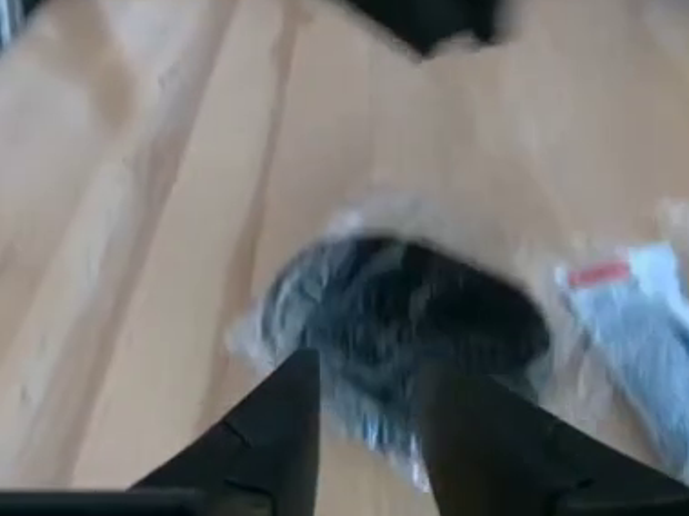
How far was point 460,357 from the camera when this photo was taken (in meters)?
0.178

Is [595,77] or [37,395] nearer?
[37,395]

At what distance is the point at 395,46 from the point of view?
322 millimetres

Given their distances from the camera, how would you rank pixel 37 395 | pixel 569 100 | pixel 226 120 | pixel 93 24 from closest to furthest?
pixel 37 395 < pixel 569 100 < pixel 226 120 < pixel 93 24

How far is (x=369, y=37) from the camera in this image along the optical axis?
0.335 metres

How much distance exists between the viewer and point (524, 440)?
7.2cm

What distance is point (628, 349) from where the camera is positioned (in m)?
0.170

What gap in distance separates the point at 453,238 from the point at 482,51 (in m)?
0.133

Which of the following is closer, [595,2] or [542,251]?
[542,251]

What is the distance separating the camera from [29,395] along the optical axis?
0.194 meters

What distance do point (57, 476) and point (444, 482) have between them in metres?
0.132

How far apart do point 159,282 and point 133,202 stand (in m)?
0.056

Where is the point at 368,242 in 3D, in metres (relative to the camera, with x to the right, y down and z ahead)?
(0.008, -0.005, 0.212)

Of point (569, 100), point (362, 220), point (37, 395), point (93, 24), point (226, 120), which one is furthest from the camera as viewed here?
point (93, 24)

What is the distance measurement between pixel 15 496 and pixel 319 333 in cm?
15.6

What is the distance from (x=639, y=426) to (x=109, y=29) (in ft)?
1.278

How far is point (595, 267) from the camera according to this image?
20.0cm

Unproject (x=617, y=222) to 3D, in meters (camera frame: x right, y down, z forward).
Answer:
(0.094, -0.012, 0.212)

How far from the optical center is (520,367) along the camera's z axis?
0.572 ft

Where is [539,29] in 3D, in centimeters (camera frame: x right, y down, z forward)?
(9.8, -11.6, 31.3)

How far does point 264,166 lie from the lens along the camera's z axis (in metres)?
0.266

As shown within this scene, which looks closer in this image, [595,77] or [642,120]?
[642,120]

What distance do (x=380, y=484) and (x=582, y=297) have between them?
8.7cm
